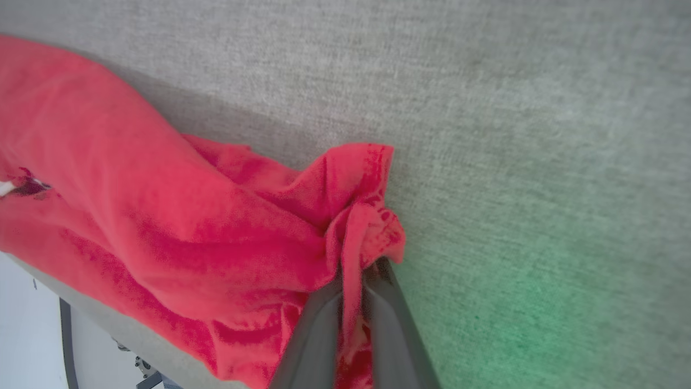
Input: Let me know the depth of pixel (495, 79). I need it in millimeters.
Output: 70
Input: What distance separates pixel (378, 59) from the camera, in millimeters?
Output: 79
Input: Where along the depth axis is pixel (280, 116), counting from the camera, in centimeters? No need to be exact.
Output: 9
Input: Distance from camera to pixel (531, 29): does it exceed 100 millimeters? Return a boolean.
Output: False
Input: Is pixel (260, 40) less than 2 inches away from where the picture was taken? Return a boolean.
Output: False
